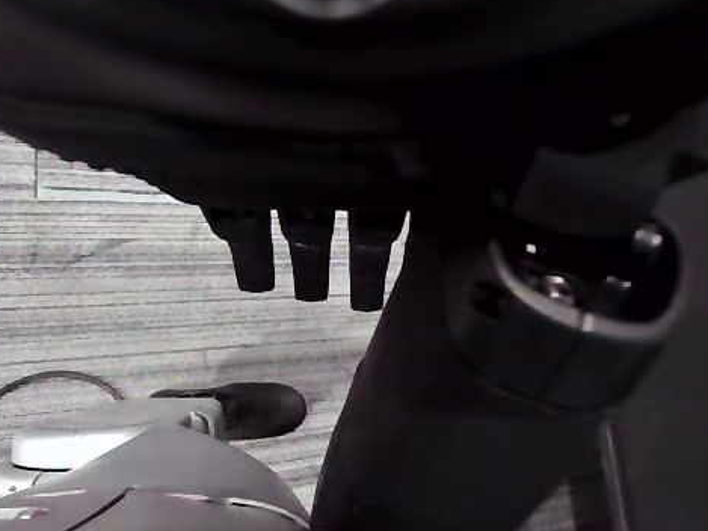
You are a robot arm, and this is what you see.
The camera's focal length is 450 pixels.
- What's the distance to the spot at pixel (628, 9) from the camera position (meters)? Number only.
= 0.04
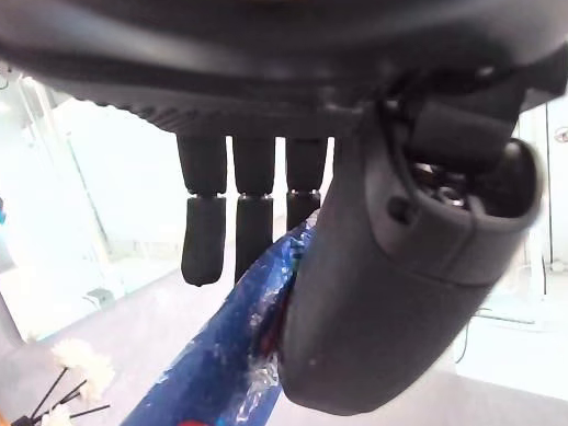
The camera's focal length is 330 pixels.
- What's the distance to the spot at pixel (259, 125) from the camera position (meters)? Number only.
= 0.07
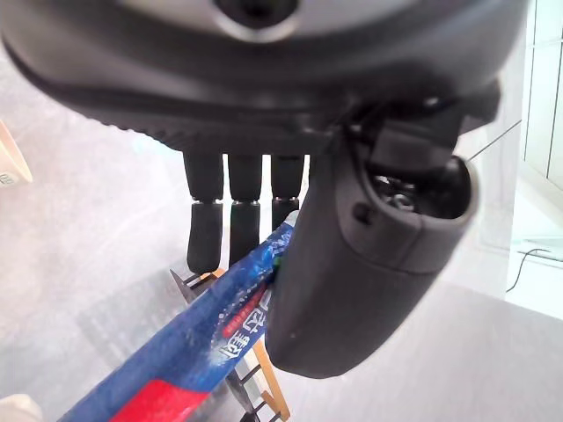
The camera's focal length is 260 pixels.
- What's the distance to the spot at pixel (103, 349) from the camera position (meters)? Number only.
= 0.38
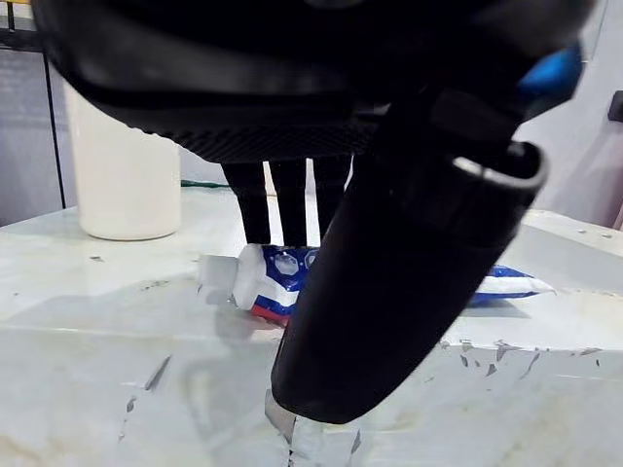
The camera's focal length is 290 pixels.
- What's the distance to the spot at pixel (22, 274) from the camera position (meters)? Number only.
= 0.18
